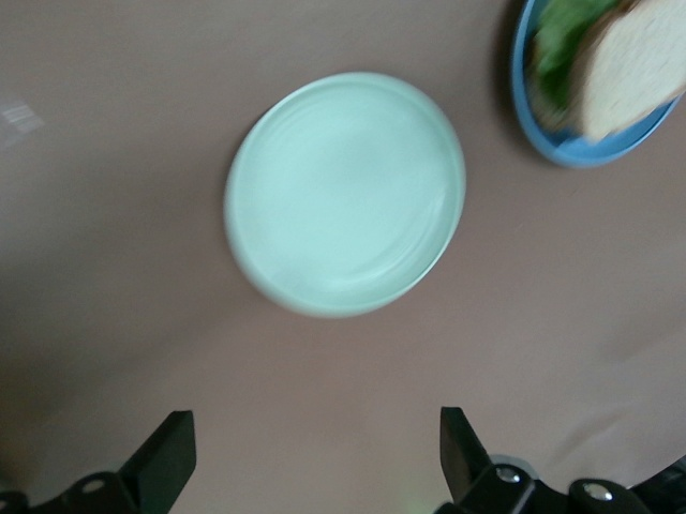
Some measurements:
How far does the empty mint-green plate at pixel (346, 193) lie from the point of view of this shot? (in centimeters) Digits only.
35.6

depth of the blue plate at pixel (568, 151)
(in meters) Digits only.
0.396

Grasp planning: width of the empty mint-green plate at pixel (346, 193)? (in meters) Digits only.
0.199

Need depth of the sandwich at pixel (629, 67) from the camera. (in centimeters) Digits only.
32.7

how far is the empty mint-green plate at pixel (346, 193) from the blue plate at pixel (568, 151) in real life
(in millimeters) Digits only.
222

